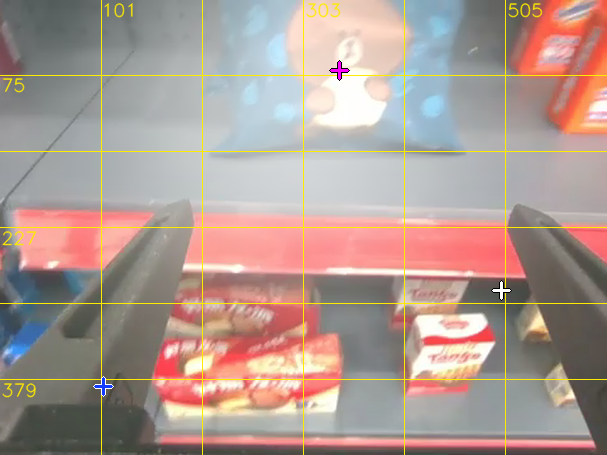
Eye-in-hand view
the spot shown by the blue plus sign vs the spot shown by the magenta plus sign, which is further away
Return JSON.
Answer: {"answer": "spot shown by the magenta plus sign"}
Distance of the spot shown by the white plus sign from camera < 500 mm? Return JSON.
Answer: {"answer": false}
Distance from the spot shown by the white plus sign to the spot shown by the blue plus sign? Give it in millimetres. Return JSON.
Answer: {"answer_mm": 761}
